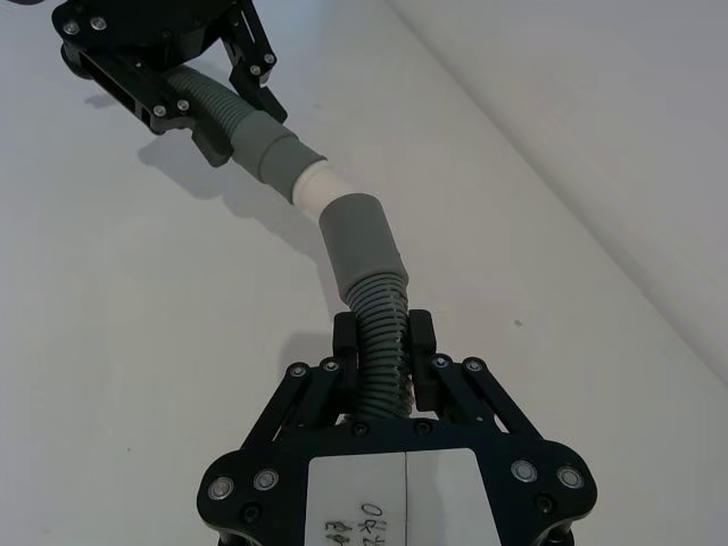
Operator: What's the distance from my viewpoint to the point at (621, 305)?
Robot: approximately 12.8 inches
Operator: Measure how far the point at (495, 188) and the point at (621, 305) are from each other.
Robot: approximately 5.2 inches
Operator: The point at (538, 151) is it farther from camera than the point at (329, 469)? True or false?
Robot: true
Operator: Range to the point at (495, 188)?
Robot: approximately 14.6 inches
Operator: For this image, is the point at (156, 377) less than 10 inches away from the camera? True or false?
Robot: true
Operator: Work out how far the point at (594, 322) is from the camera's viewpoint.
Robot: approximately 12.1 inches
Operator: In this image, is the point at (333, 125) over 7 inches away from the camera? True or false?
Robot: true
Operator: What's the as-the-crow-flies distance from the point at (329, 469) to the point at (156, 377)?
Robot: approximately 5.5 inches
